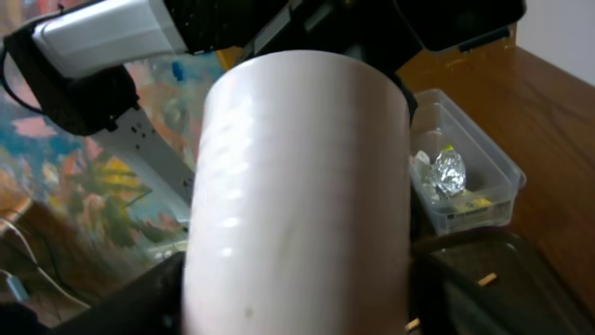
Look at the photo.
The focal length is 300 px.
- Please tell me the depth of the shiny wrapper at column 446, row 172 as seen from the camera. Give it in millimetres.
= 538
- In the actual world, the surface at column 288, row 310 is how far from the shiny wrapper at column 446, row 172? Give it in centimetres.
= 54.8
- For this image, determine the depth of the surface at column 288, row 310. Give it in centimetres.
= 6.3
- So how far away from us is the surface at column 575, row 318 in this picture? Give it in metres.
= 0.346
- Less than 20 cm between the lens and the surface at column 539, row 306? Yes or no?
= no
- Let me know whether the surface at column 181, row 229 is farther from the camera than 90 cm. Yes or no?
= yes
